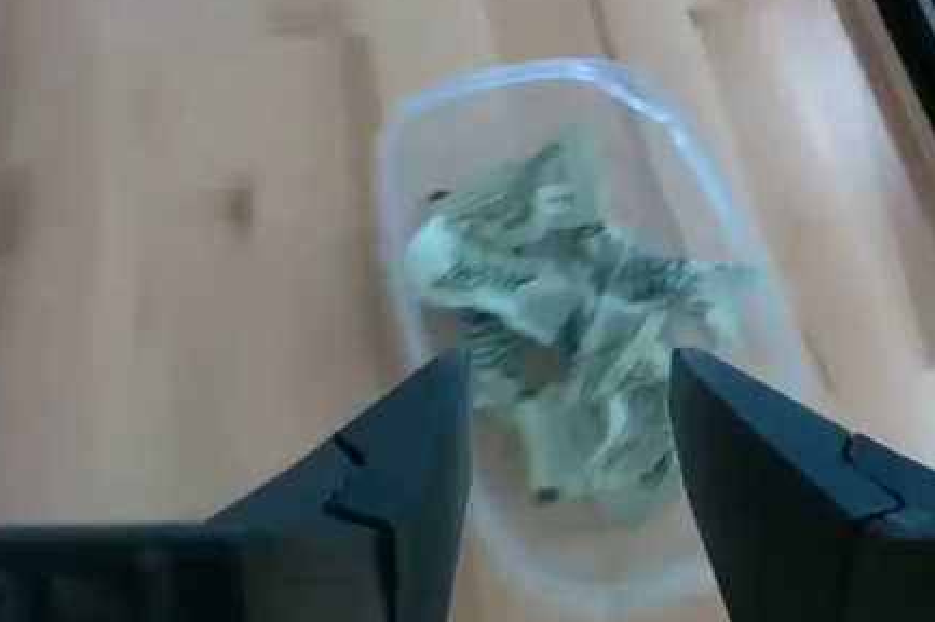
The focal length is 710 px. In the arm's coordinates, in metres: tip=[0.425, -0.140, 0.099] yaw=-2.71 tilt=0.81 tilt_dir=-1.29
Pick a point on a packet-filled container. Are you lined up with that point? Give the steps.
Packet-filled container: pixel (603, 569)
Where the gripper would land if it went straight down: (496, 485)
Offset right in the image: about 0.032 m
Offset up in the image: about -0.022 m
Image right, in the arm's axes = (cos(yaw), sin(yaw)) = (cos(-2.71), sin(-2.71)) = (-0.908, -0.418)
Image up, in the arm's axes = (-sin(yaw), cos(yaw)) = (0.418, -0.908)
Move = offset right * image right + offset up * image up = 0.032 * (-0.908, -0.418) + (-0.022) * (0.418, -0.908) = (-0.038, 0.007) m
Goal = tip + move = (0.425, -0.140) + (-0.038, 0.007) = (0.387, -0.133) m
Distance to move = sqrt((-0.038)^2 + 0.007^2) = 0.039 m
Lined up (within 0.02 m)? 0.039 >= 0.02, so no
